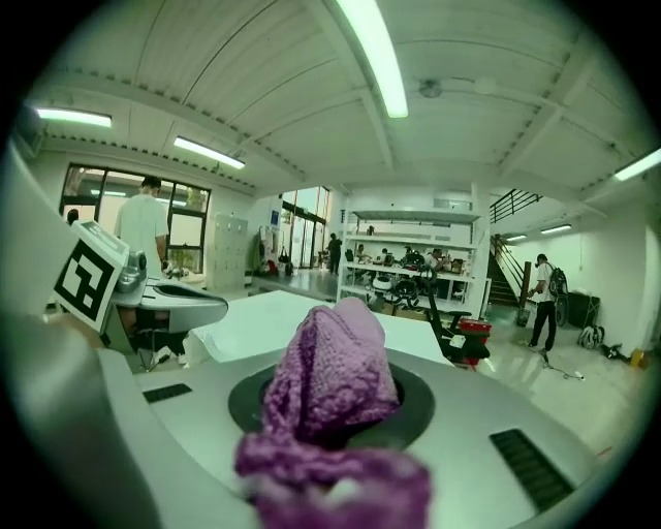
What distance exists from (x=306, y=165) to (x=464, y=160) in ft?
9.563

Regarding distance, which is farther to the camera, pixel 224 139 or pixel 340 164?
pixel 340 164

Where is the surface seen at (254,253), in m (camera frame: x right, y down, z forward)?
(-2.392, -0.384, 4.361)

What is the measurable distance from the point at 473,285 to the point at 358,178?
8.698 feet

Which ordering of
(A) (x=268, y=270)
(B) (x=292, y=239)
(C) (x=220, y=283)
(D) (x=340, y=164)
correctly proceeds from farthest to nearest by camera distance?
1. (B) (x=292, y=239)
2. (A) (x=268, y=270)
3. (C) (x=220, y=283)
4. (D) (x=340, y=164)

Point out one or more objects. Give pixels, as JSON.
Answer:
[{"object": "purple cloth", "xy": [333, 377]}]

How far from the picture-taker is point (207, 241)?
3.235 metres

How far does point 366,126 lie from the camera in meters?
1.656

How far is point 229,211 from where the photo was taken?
11.880 feet

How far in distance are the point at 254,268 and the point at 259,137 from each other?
3.465 metres

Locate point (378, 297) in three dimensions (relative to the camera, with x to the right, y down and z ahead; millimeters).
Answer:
(605, 420, 2066)

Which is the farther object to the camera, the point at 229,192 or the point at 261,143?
the point at 229,192

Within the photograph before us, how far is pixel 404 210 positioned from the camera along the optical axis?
2013 mm

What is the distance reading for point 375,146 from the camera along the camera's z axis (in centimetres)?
205.5

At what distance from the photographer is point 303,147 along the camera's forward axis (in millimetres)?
2232

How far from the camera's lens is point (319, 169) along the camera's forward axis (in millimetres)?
2980

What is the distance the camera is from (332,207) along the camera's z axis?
21.005 ft

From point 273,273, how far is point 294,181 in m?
2.919
